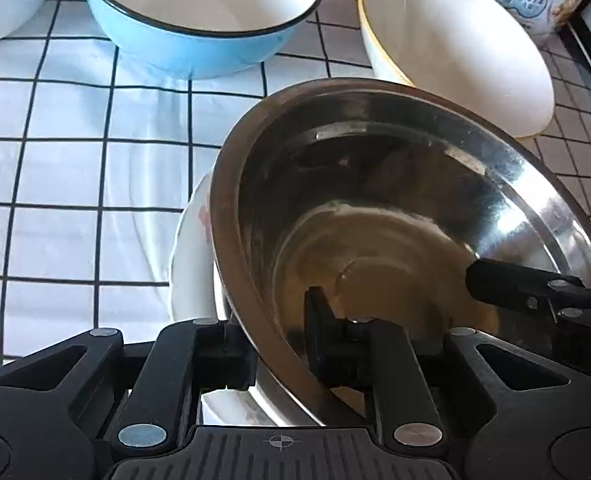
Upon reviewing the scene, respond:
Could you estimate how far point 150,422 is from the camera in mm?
65

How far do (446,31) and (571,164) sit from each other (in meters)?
0.174

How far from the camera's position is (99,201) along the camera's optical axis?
0.228 metres

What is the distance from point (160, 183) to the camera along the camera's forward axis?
9.55 inches

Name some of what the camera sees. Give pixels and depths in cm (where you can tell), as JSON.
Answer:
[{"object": "gold-rimmed white bowl", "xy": [460, 44], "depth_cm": 31.6}, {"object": "steel plate", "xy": [403, 200], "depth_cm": 20.4}, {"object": "white plate", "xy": [191, 268]}]

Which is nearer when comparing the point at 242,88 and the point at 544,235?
the point at 544,235

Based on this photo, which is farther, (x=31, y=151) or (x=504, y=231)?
(x=31, y=151)

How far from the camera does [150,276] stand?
0.224 meters

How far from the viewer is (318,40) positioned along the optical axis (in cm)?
32.0

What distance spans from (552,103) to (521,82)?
0.110 feet

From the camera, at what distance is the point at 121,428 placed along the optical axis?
63mm

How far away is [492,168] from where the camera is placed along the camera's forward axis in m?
0.196

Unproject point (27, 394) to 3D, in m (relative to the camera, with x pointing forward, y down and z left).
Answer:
(0.066, 0.027, 0.044)

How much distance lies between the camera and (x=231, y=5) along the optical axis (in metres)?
0.283

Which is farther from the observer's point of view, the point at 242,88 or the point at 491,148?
the point at 242,88

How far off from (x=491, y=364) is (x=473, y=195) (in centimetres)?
13.0

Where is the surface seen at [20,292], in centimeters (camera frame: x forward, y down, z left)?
(19.9, 2.9, 13.2)

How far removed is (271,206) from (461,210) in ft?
0.295
